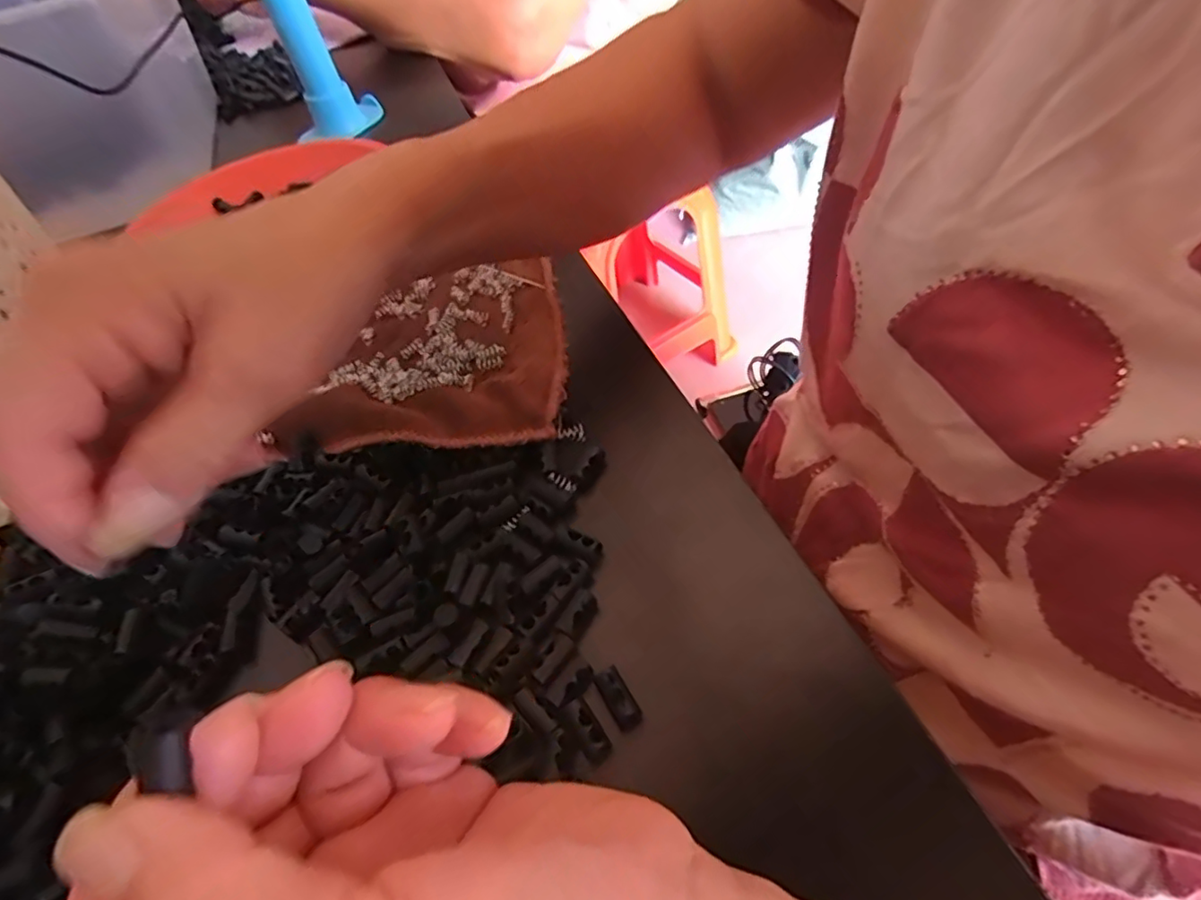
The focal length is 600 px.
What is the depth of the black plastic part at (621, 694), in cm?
20.1
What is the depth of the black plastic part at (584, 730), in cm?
19.6
